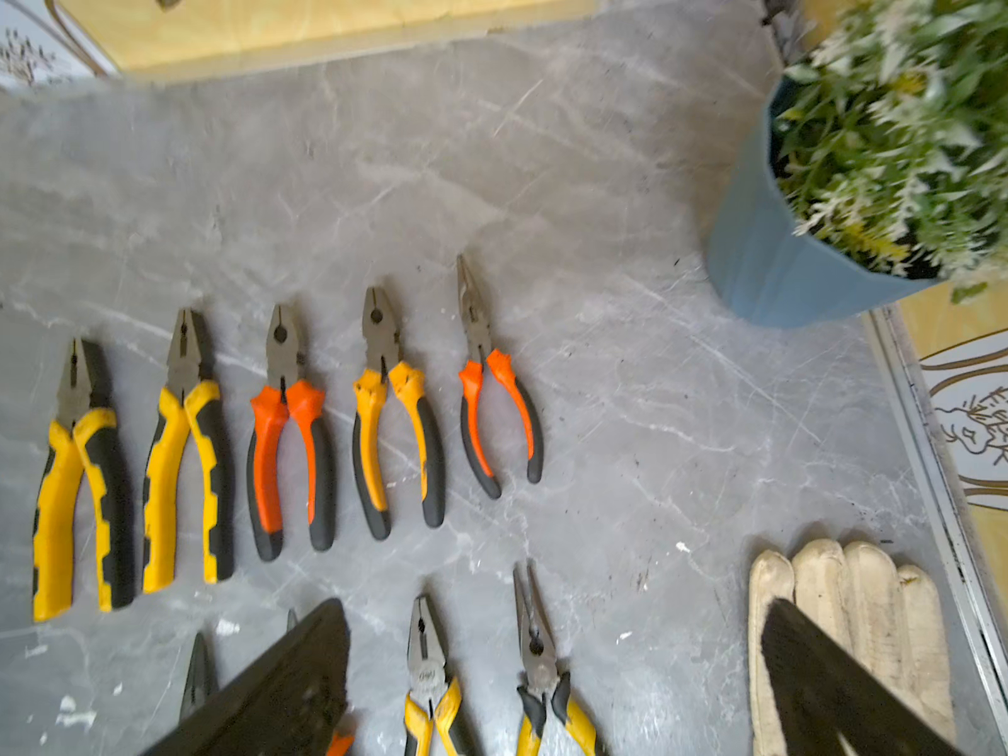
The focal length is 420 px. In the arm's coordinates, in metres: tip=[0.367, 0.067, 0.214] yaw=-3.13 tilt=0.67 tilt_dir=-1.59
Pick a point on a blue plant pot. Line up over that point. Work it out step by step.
Blue plant pot: pixel (773, 249)
Where the gripper would land: (541, 524)
Gap right in the picture ~ 0.129 m
Gap up in the picture ~ 0.149 m
Picture right, in the arm's axes = (cos(yaw), sin(yaw)) = (cos(-3.13), sin(-3.13)) = (-1.000, -0.012)
Picture up, in the arm's axes = (-sin(yaw), cos(yaw)) = (0.012, -1.000)
Move = gap right * picture right + gap up * picture up = 0.129 * (-1.000, -0.012) + 0.149 * (0.012, -1.000) = (-0.127, -0.151) m
Goal = tip + move = (0.367, 0.067) + (-0.127, -0.151) = (0.240, -0.084) m
Distance to move = sqrt((-0.127)**2 + (-0.151)**2) = 0.197 m
Already lined up (within 0.02 m)? 0.197 >= 0.02, so no
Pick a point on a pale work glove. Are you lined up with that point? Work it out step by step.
Pale work glove: pixel (846, 622)
Where the gripper would land: (541, 524)
Gap right in the picture ~ 0.204 m
Gap up in the picture ~ -0.057 m
Picture right, in the arm's axes = (cos(yaw), sin(yaw)) = (cos(-3.13), sin(-3.13)) = (-1.000, -0.012)
Picture up, in the arm's axes = (-sin(yaw), cos(yaw)) = (0.012, -1.000)
Move = gap right * picture right + gap up * picture up = 0.204 * (-1.000, -0.012) + (-0.057) * (0.012, -1.000) = (-0.205, 0.055) m
Goal = tip + move = (0.367, 0.067) + (-0.205, 0.055) = (0.162, 0.122) m
Distance to move = sqrt((-0.205)**2 + 0.055**2) = 0.212 m
Lined up (within 0.02 m)? 0.212 >= 0.02, so no
